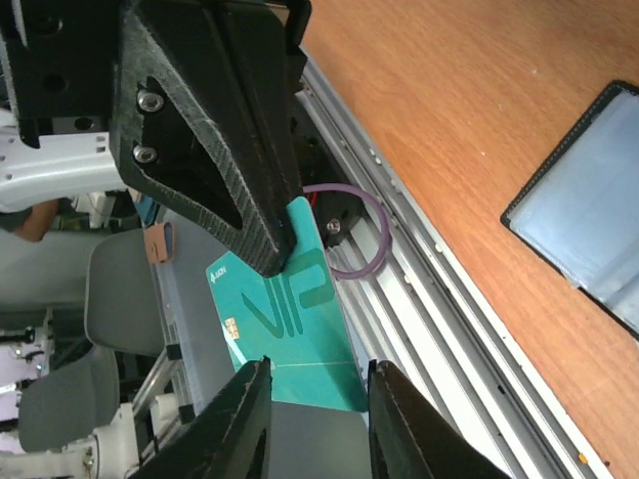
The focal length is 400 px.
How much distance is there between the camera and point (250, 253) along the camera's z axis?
0.365 feet

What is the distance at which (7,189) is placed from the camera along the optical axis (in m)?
0.341

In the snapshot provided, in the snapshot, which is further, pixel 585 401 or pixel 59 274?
pixel 59 274

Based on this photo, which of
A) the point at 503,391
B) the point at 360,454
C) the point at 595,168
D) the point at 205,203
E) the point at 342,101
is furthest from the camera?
the point at 342,101

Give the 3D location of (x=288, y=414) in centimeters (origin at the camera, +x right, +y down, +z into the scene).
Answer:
(-3.6, 20.2, 46.6)

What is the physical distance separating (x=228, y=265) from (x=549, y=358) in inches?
8.56

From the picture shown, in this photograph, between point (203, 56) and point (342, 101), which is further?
point (342, 101)

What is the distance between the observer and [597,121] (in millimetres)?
228

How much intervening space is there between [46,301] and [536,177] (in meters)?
3.284

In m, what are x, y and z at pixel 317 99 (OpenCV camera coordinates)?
(-0.002, -0.158, 0.454)

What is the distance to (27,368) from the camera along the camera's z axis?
276.6cm

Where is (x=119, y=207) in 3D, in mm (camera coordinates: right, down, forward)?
(-640, -103, 1276)

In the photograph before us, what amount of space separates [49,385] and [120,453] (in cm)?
92.0

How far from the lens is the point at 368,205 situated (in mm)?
376

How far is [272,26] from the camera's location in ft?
0.403

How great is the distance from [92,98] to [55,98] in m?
0.010

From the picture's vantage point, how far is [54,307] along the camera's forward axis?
9.346 ft

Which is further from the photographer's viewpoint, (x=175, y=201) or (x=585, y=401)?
(x=585, y=401)

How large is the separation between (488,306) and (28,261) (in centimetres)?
307.8

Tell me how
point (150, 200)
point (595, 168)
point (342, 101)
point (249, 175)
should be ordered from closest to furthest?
point (249, 175) → point (595, 168) → point (342, 101) → point (150, 200)

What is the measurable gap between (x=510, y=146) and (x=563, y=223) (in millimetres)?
68

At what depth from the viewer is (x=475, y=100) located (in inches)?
11.74

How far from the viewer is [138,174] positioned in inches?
5.30
